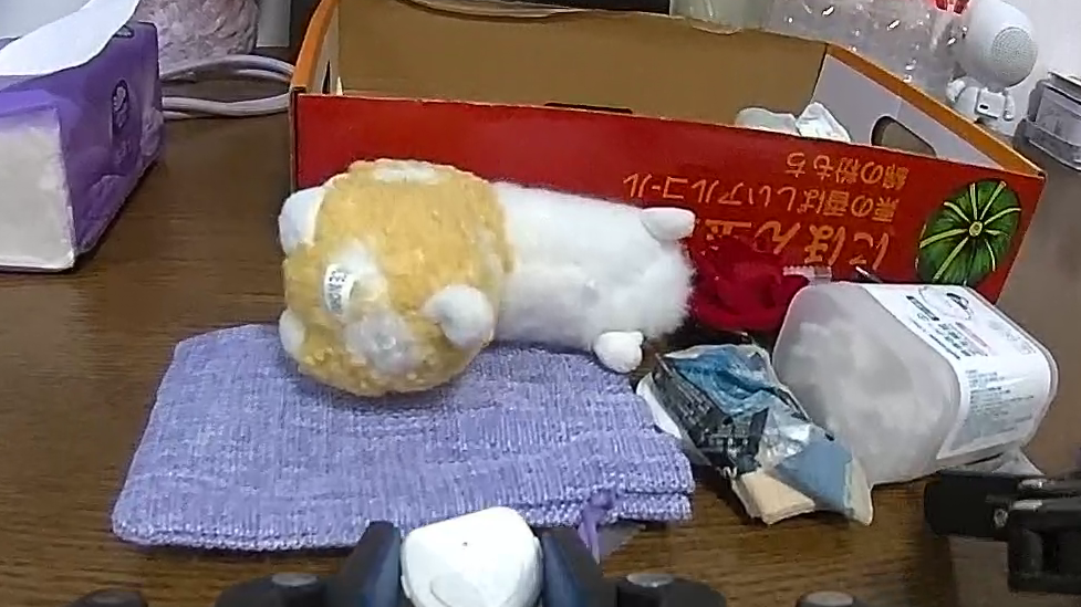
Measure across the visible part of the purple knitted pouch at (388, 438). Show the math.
True size ≈ 13.6 cm
Opposite edges: (143, 438), (669, 438)
Apparent size = 669 - 143 = 526 px
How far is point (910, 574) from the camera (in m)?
0.196
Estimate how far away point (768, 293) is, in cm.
27.0
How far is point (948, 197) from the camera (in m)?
0.302
